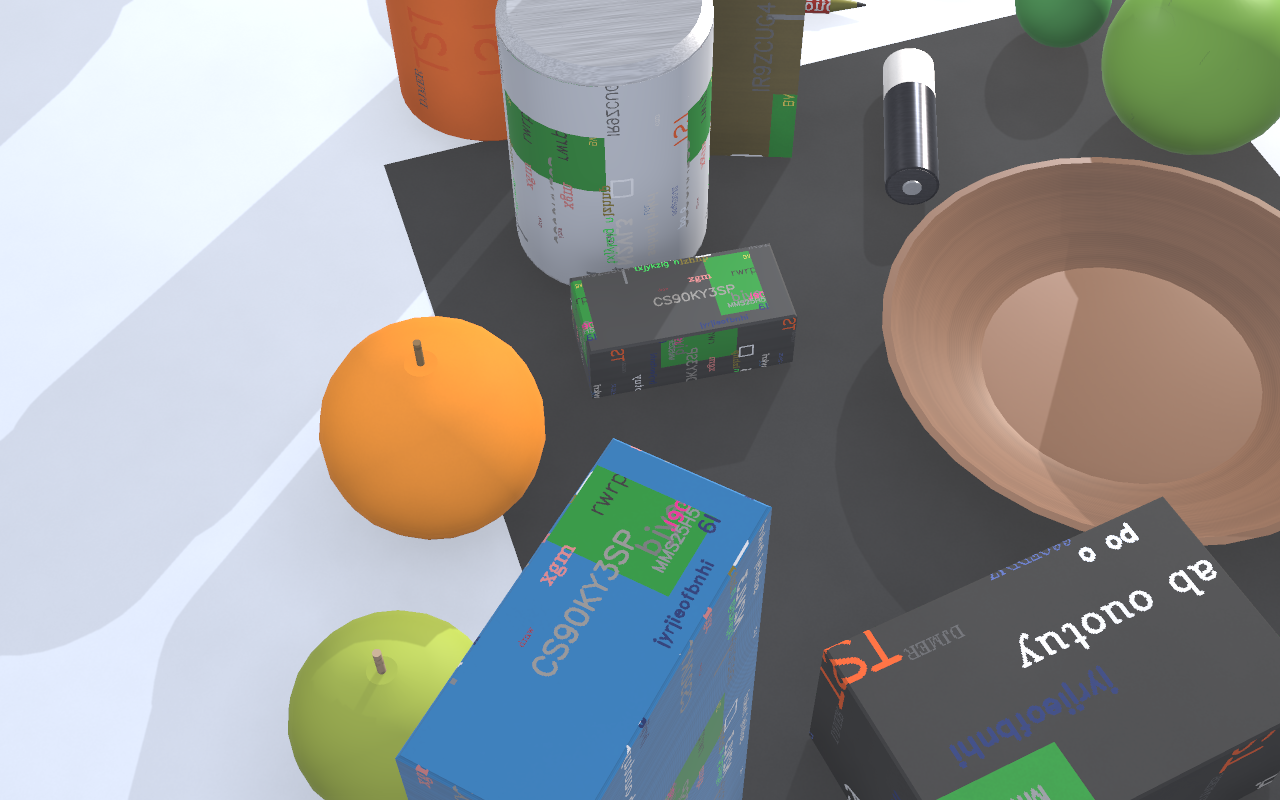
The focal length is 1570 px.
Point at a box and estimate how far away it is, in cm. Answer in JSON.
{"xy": [682, 320], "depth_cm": 55.1}
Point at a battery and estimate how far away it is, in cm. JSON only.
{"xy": [910, 127], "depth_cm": 61.7}
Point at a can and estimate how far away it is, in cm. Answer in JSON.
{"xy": [607, 129], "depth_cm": 52.4}
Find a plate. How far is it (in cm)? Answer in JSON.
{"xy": [1099, 342], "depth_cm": 57.2}
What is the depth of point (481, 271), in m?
0.602
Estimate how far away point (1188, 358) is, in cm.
56.7
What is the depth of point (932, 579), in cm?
51.7
